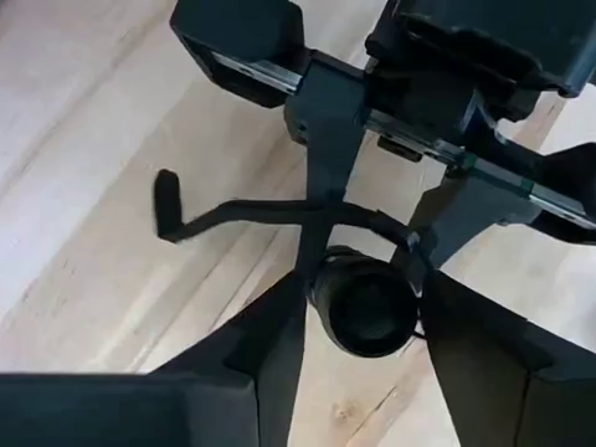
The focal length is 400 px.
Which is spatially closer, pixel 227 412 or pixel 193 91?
pixel 227 412

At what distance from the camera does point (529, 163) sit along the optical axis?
5.88 inches

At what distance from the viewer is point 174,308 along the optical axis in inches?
8.45

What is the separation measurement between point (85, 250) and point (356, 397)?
16.3cm

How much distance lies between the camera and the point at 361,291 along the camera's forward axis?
10.6 centimetres

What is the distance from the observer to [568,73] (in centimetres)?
9.3

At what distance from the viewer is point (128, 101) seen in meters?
0.226

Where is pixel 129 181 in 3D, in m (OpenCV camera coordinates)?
(-0.088, -0.022, 0.221)

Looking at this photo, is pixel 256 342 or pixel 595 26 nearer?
pixel 256 342

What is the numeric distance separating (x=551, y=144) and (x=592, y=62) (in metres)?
0.163

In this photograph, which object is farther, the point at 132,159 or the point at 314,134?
the point at 132,159

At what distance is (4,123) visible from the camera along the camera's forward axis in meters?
0.222

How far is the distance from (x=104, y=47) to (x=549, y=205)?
0.770ft

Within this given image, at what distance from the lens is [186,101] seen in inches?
8.94

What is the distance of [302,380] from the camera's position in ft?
0.707

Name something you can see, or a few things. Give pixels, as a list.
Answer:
- black lanyard (240, 215)

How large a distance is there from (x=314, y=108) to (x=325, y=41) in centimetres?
10.8

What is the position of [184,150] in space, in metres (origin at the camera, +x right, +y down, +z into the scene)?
(-0.060, -0.039, 0.223)
